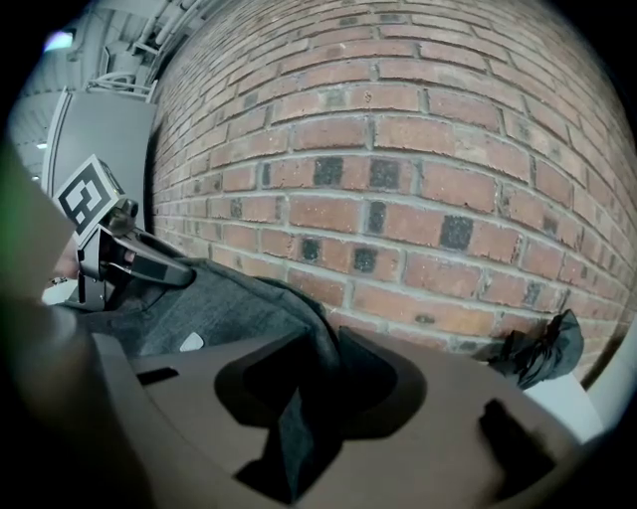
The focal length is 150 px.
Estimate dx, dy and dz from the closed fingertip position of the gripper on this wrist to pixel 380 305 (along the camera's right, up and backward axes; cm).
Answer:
(9.6, -2.5, -10.5)

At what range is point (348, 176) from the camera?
0.618 feet

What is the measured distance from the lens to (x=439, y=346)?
0.19m

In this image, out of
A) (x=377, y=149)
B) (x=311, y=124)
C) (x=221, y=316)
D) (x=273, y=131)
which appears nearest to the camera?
(x=221, y=316)

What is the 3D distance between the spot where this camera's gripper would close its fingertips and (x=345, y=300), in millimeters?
134

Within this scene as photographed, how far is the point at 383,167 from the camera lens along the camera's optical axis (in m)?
0.17

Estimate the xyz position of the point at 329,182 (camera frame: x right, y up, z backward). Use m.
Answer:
(0.012, 0.101, -0.200)

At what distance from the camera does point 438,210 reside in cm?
15.6

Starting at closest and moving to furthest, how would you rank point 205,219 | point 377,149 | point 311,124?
point 377,149, point 311,124, point 205,219

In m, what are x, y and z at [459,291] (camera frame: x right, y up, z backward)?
(0.191, -0.053, -0.163)

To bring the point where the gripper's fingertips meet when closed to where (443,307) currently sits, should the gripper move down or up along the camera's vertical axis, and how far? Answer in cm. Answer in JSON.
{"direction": "down", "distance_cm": 2.4}

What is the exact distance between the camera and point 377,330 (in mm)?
222

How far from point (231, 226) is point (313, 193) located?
20.4 centimetres

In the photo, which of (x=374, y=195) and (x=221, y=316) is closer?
(x=221, y=316)

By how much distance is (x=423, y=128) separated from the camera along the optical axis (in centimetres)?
13.6

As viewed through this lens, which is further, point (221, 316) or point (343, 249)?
point (343, 249)

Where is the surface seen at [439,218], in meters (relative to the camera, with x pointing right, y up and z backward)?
(0.147, 0.045, -0.157)

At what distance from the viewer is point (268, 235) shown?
261mm

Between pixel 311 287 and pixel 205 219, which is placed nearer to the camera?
pixel 311 287

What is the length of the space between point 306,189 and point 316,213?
1.58 inches

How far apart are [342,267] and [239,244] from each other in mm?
225

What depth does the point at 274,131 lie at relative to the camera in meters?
0.21

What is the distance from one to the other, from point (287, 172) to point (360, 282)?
207 millimetres

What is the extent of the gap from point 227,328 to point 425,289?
0.24 m

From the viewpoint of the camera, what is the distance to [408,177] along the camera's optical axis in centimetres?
16.1

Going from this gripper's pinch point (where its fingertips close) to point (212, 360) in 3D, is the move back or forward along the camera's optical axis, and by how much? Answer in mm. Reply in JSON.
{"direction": "back", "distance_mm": 54}

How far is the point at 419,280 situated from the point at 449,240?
6.7 cm
